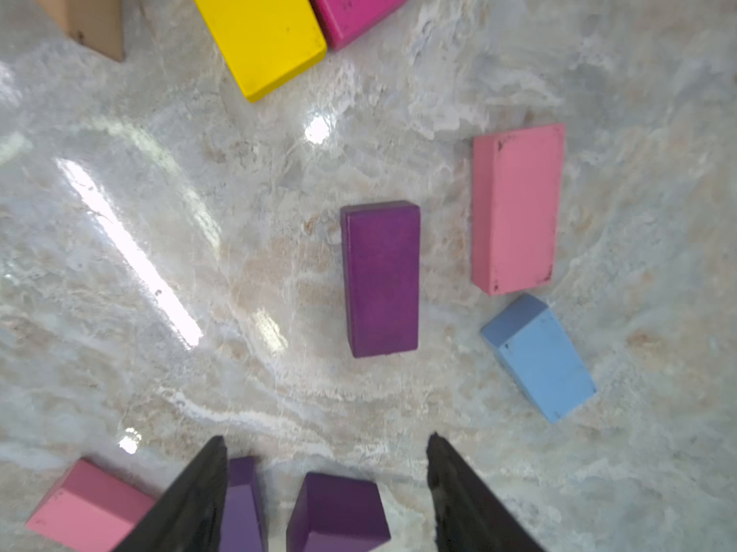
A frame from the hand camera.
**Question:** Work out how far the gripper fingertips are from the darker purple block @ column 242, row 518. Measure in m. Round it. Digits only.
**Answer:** 0.10

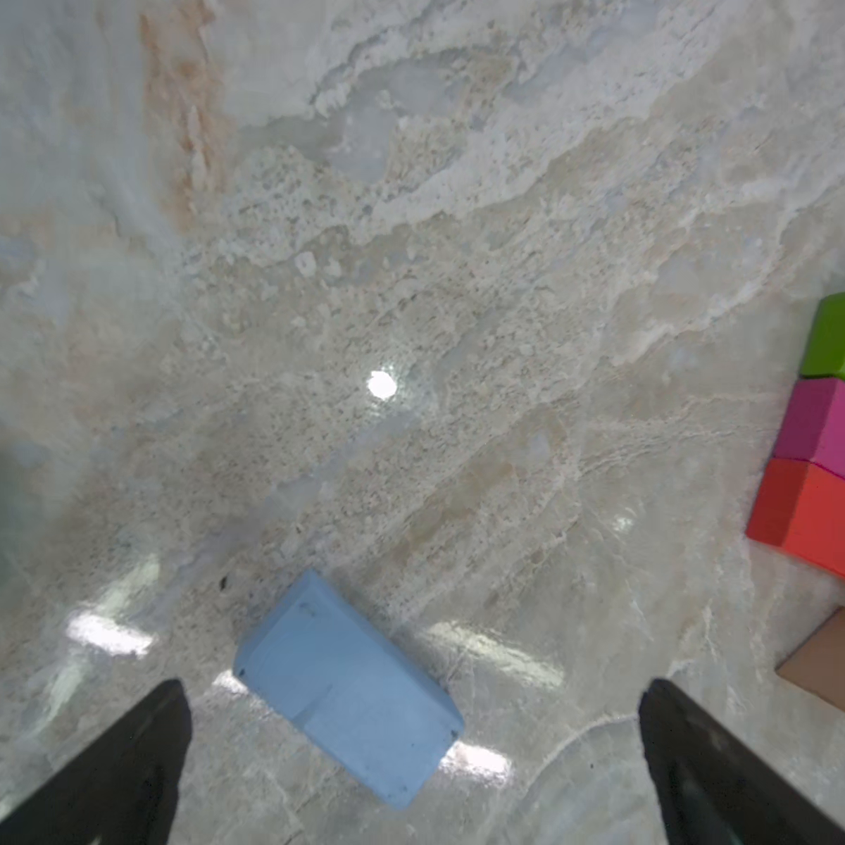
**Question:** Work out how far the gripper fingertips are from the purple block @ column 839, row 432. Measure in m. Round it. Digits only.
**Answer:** 0.17

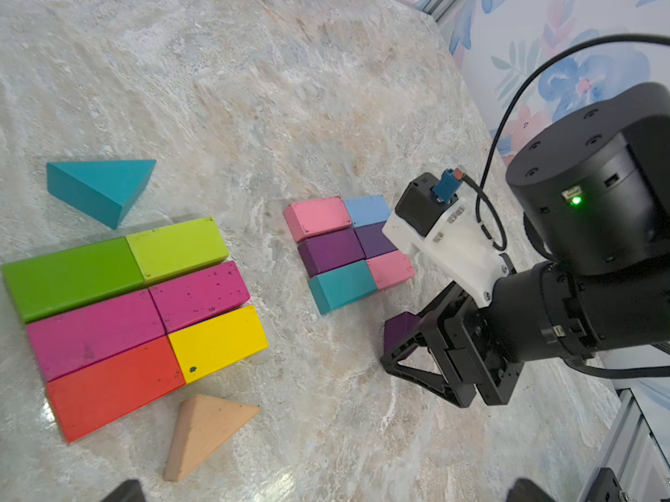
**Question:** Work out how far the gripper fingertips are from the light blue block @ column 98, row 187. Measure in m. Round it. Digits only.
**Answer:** 0.20

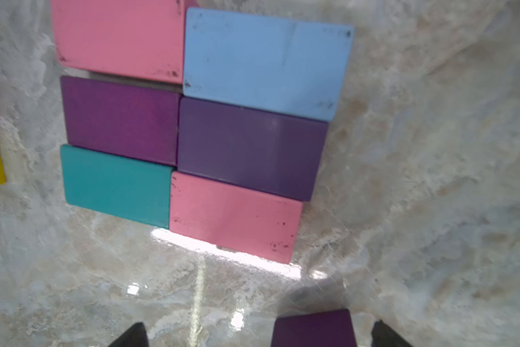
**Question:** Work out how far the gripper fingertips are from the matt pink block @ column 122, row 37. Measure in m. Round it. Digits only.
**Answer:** 0.13

